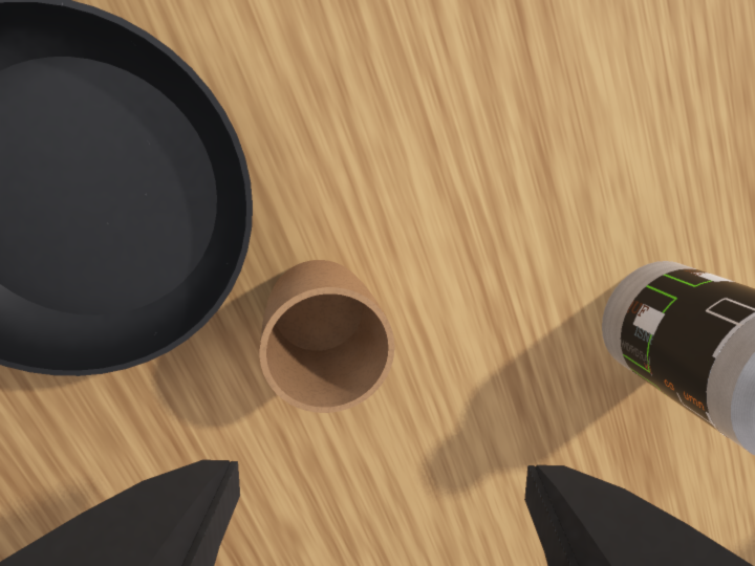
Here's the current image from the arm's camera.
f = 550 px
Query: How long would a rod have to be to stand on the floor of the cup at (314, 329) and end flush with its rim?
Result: Approx. 4.6 centimetres
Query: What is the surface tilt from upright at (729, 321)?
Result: Approx. 0°
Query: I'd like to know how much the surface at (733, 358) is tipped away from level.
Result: Approx. 90°
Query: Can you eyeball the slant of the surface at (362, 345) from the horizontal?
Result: Approx. 87°
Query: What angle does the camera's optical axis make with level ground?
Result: Approx. 71°
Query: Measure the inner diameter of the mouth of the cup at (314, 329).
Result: Approx. 4.1 centimetres
